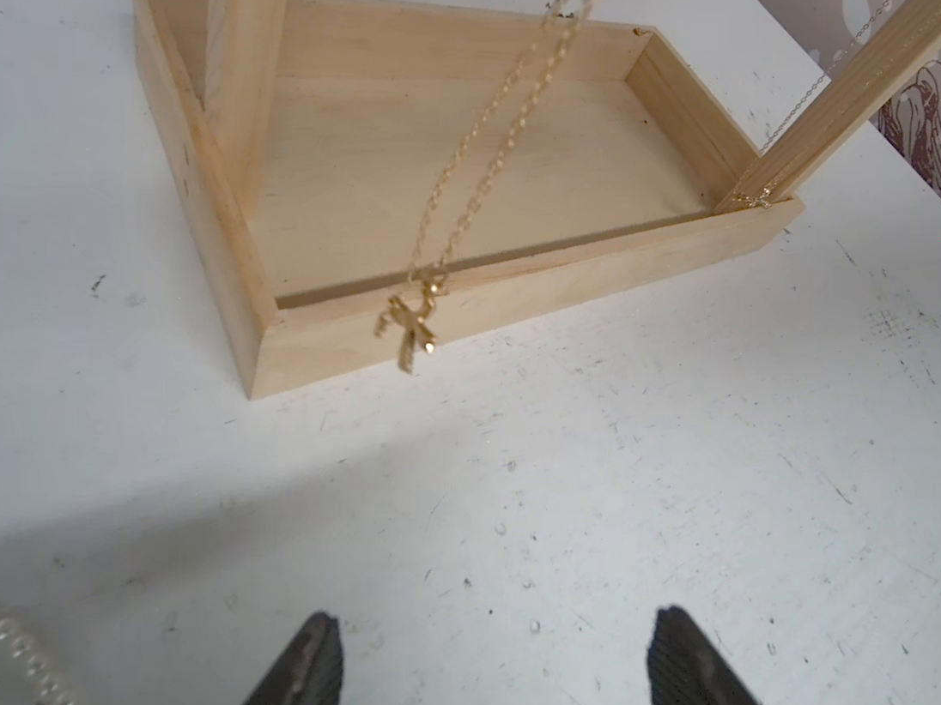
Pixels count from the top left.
The pale natural-wood jewelry display stand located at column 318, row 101 is located 23 cm from the end effector's fingertips.
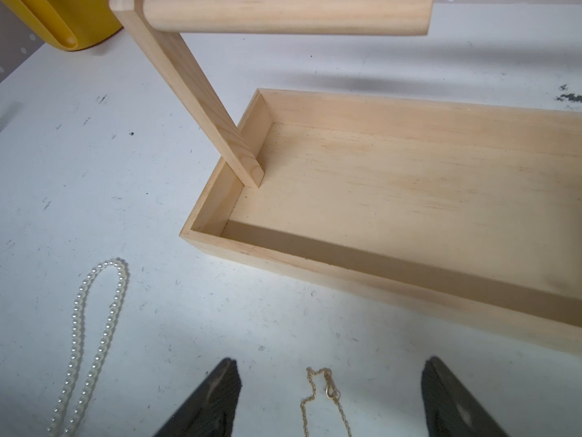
The wooden rod located at column 390, row 11 is located 12 cm from the end effector's fingertips.
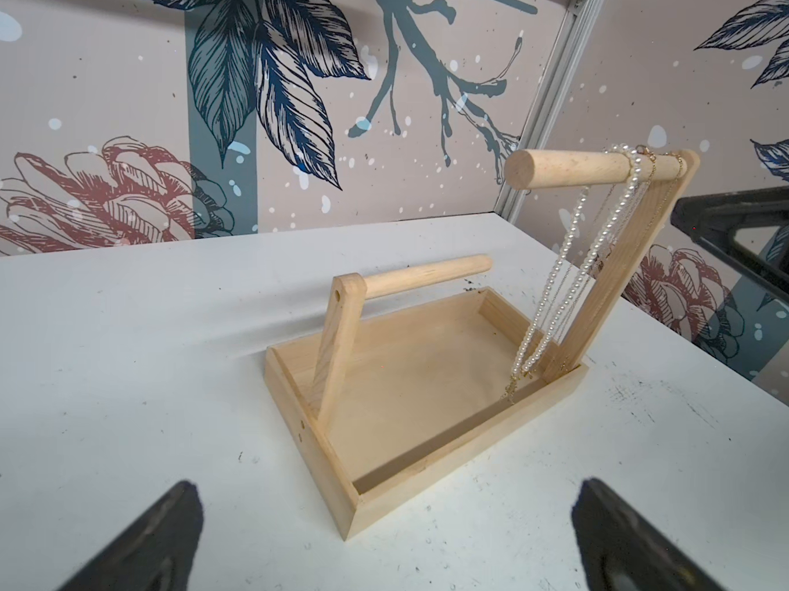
The pale natural-wood jewelry display stand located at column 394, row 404 is located 28 cm from the end effector's fingertips.
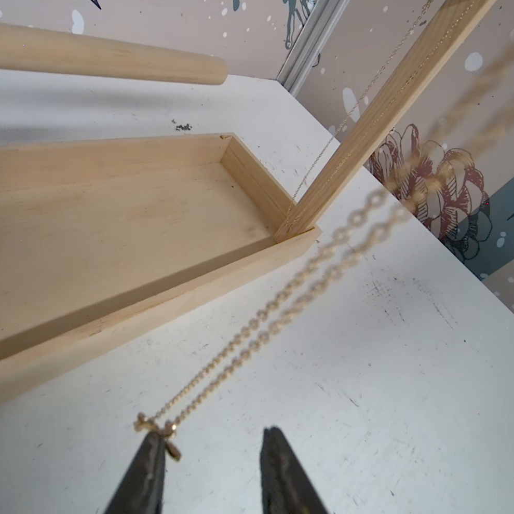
The pale natural-wood jewelry display stand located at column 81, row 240 is located 21 cm from the end effector's fingertips.
